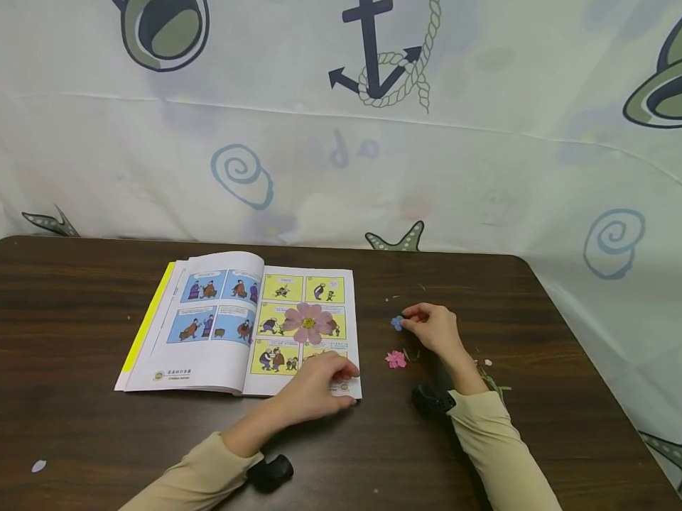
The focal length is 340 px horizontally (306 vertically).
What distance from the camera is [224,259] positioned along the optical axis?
1.852ft

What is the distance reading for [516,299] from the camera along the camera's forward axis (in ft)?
2.184

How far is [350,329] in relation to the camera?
1.748 feet

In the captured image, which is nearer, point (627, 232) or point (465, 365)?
point (465, 365)

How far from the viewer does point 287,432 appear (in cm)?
43.1

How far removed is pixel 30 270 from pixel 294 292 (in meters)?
0.433

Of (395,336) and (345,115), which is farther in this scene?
(395,336)

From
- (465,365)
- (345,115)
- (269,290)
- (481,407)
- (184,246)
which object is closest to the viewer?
(481,407)

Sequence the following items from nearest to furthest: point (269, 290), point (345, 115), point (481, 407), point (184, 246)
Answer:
point (481, 407) → point (345, 115) → point (269, 290) → point (184, 246)

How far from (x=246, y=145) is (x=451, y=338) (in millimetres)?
437

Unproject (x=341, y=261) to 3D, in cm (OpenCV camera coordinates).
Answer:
(0.1, 1.4, 67.3)

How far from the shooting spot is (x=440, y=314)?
0.514 meters

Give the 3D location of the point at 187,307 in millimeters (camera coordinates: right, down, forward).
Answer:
(-232, 87, 497)

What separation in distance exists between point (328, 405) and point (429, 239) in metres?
0.437

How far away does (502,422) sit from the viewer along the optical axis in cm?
41.0

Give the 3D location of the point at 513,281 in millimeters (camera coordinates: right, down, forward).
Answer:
(337, 58, 701)

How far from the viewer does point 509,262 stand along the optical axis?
0.751m

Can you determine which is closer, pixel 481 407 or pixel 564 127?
pixel 481 407

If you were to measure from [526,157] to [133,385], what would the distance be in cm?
69.1

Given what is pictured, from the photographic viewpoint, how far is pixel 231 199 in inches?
23.15

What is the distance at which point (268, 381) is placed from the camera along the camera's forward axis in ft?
1.501

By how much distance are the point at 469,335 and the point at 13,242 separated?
81.5 centimetres

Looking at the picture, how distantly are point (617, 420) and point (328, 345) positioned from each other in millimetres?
439
